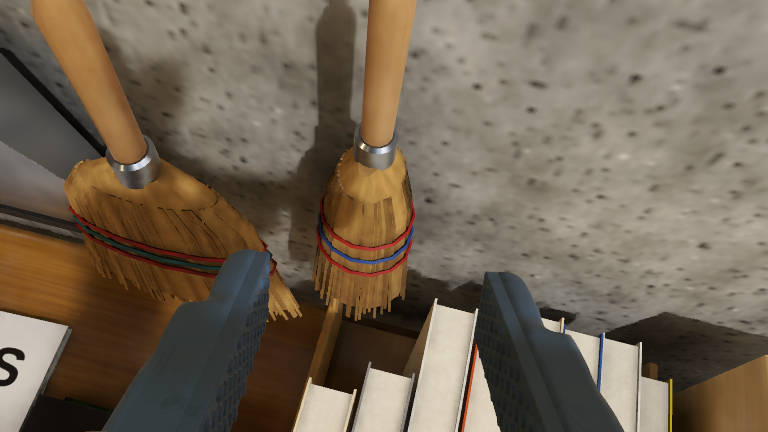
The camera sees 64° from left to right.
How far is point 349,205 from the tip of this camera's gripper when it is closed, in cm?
16.4

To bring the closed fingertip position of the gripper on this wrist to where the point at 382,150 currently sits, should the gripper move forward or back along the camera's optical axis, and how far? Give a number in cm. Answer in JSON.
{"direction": "forward", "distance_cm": 13.3}

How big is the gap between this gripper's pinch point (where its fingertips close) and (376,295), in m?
0.26

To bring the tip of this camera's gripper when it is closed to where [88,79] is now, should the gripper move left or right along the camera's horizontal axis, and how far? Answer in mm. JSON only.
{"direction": "left", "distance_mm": 108}

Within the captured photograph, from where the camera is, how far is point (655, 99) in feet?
1.01

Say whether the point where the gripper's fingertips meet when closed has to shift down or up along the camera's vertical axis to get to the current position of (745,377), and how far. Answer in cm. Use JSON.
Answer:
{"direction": "down", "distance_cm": 9.0}

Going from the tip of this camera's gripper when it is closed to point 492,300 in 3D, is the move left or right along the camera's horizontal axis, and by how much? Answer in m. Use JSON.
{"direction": "right", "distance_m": 0.029}

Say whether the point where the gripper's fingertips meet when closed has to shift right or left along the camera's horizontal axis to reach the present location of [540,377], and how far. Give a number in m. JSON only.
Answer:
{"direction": "right", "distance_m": 0.032}

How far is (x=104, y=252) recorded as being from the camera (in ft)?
1.28

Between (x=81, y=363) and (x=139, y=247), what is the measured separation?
0.31 m

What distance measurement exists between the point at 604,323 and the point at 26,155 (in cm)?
47.9

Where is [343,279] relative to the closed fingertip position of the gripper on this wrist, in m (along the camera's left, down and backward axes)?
(0.025, 0.022, -0.245)

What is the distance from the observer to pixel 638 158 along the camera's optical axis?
350mm

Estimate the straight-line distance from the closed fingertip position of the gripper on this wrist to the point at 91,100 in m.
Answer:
0.15

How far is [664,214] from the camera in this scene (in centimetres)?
39.1

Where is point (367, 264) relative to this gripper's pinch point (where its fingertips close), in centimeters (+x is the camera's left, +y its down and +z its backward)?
(0.8, 0.9, -21.4)

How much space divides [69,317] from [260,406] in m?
0.22

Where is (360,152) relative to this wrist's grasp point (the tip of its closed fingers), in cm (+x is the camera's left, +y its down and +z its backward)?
(0.9, -5.2, -13.7)

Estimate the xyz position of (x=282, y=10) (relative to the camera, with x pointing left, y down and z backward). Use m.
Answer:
(0.053, -0.107, -0.316)

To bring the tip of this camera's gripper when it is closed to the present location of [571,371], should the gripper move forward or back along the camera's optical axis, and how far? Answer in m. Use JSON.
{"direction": "back", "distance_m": 0.044}
